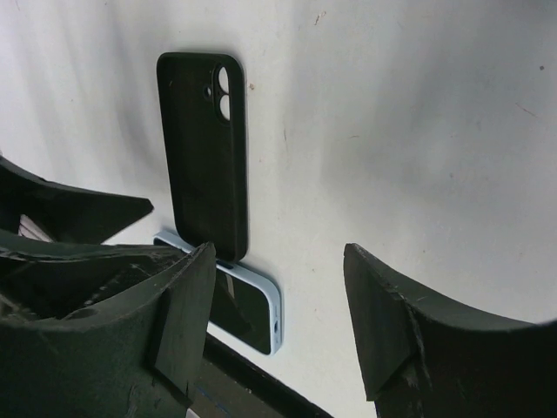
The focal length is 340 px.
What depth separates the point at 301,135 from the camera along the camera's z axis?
0.657 ft

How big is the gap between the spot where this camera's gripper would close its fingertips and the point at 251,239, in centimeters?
11.2

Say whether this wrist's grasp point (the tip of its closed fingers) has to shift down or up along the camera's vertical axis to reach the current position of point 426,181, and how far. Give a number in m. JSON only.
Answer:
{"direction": "up", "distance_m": 0.031}

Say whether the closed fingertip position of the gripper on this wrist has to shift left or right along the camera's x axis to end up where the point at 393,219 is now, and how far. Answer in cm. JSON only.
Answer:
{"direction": "right", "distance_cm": 6.1}

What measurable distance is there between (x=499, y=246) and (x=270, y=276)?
0.156 meters

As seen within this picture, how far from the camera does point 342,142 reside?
186 mm

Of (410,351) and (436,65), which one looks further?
(436,65)

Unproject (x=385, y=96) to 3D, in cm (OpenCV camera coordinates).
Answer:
(5.0, -5.5, 16.3)

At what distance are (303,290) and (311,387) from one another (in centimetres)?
9.4

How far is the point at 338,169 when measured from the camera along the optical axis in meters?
0.193

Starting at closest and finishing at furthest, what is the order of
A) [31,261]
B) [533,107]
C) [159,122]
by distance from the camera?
[533,107] < [31,261] < [159,122]

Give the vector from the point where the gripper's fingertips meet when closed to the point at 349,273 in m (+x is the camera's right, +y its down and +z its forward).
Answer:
(0.028, 0.008, -0.013)

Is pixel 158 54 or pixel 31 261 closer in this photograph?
pixel 31 261

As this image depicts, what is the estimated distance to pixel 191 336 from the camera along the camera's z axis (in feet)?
0.356

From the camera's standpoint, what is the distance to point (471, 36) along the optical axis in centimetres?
13.4

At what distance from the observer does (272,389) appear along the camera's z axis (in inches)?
12.71

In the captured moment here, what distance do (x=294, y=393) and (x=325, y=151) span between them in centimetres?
22.2

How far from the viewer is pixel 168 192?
30.8cm

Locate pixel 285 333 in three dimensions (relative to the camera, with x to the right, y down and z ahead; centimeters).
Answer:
(0.2, 9.8, 27.5)

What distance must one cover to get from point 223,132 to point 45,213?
0.501 feet

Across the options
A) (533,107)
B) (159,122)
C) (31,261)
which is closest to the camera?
(533,107)

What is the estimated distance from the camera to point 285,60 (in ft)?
0.621

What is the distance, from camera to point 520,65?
0.421ft

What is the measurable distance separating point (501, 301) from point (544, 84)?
9.8 cm

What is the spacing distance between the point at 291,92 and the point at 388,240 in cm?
10.0

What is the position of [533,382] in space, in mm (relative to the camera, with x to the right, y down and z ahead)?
(31, 21, 42)
